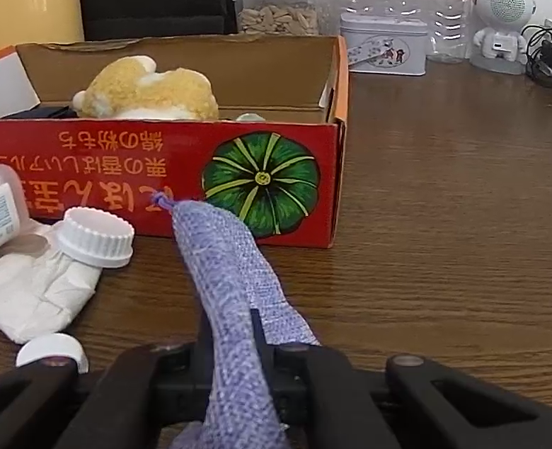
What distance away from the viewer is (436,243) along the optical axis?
11.25 inches

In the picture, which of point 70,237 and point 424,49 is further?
point 424,49

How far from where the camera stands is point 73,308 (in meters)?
0.22

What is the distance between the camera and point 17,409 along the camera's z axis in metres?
0.07

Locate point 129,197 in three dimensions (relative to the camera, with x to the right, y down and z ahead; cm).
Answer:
(-7.9, -1.4, 27.5)

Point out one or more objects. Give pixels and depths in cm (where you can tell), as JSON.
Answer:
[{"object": "red cardboard box", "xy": [87, 154], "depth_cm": 26.3}, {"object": "plush toy", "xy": [151, 94], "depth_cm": 31.2}, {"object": "purple knitted cloth", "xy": [228, 275]}]

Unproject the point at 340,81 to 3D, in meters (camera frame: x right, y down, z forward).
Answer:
(0.039, -0.084, 0.302)

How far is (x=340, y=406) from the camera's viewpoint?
7.6 centimetres

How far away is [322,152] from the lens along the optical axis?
0.25m

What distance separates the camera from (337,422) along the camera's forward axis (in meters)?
0.07

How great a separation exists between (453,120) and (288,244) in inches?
10.40

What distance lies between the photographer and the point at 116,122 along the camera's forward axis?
25.1cm

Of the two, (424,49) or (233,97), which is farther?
(424,49)

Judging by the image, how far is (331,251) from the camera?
279 mm

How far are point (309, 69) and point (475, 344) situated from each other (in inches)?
12.06

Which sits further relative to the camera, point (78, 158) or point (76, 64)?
point (76, 64)

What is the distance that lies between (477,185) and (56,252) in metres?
0.27

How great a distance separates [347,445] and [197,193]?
0.21m
